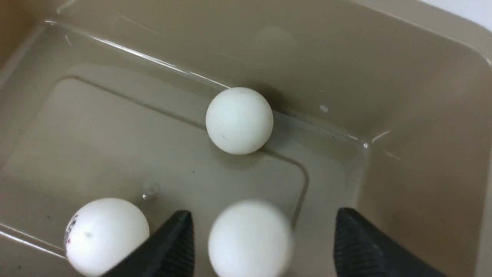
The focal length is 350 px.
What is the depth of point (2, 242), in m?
0.198
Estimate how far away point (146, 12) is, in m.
0.218
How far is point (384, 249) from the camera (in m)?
0.087
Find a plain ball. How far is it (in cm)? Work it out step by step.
Pixel: (240, 114)
Edges: (205, 120), (273, 120)
Apparent span = 273 - 205 = 68 px
Actual span ≈ 4.1 cm
Depth = focal length * actual span / apparent span = 350 * 4.1 / 68 = 21.1 cm
